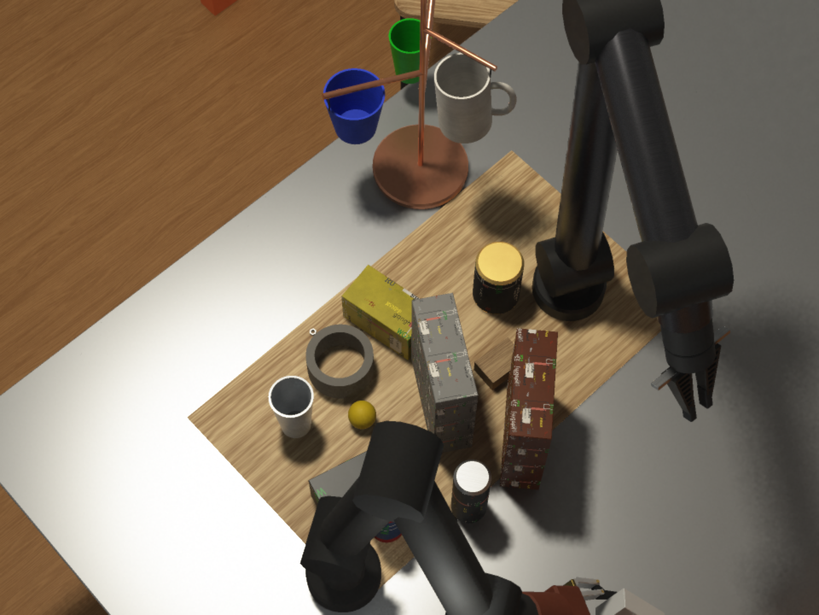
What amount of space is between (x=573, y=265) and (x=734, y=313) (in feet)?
0.995

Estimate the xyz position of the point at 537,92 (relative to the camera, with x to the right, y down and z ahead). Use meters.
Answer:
(0.216, -0.364, 2.470)

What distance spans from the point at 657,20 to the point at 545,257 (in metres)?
0.556

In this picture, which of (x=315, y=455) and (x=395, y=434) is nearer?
(x=395, y=434)

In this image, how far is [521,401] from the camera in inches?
78.49

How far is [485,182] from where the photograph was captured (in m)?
2.391

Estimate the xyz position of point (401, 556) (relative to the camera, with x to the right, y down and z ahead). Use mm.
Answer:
(-12, 361, 2115)

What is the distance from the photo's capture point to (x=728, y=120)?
2.447 m

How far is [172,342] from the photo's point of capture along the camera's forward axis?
2265 mm

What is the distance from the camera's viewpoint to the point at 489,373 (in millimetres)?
2209

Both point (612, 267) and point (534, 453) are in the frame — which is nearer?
point (534, 453)

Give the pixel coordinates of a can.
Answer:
[470, 491]

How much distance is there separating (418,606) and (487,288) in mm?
485

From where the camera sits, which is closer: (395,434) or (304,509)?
(395,434)

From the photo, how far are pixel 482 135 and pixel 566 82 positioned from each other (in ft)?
1.323

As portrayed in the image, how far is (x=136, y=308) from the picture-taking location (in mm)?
2290

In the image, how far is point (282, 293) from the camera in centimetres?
230.3

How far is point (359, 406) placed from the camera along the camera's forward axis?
217.2 centimetres
